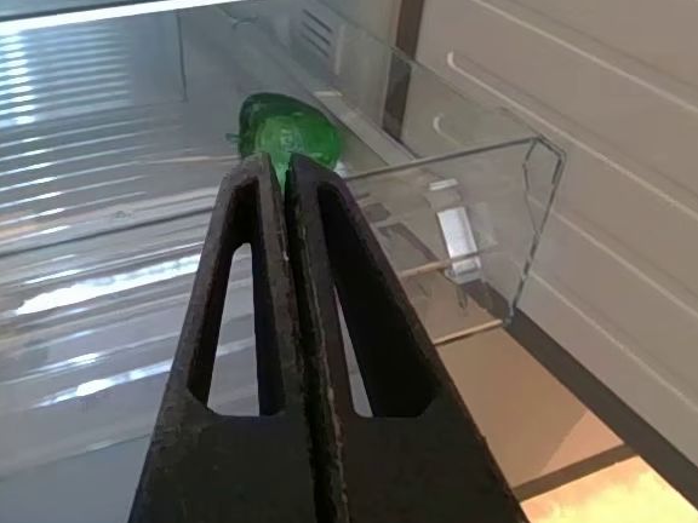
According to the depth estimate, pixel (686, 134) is 17.2 inches from the camera.
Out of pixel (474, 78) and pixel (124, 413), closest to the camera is pixel (124, 413).
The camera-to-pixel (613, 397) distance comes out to 20.9 inches.
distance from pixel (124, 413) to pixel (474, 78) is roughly 12.9 inches
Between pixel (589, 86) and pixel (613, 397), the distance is 7.7 inches.
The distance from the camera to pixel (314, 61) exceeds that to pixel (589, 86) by 9.9 inches.
